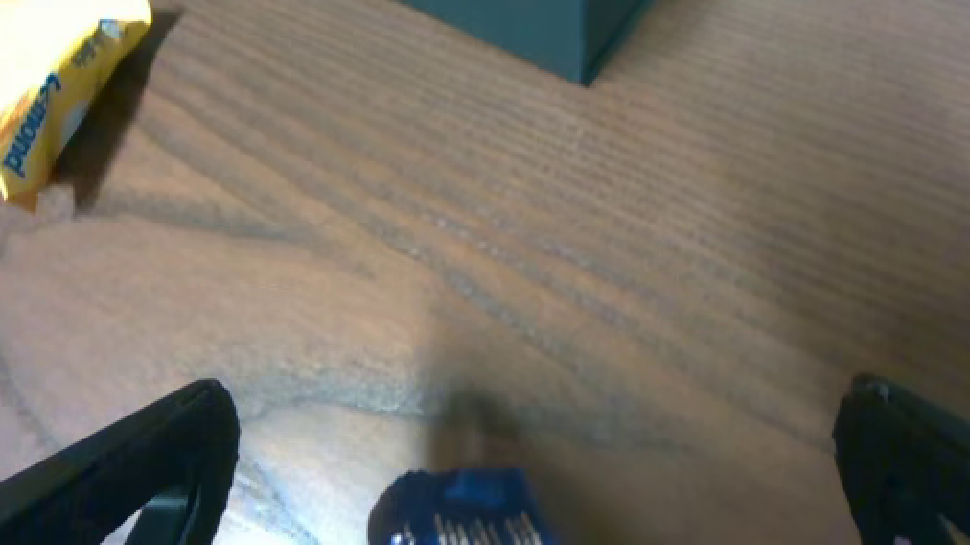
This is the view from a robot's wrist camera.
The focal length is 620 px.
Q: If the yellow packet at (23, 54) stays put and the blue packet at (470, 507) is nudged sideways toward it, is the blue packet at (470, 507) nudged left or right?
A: Left.
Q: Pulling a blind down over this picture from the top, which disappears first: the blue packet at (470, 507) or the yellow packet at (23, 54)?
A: The yellow packet.
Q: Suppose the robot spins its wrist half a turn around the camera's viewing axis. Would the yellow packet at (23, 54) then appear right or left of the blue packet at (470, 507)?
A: Right.
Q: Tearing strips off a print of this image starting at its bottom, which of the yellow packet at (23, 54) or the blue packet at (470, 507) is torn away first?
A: The blue packet.
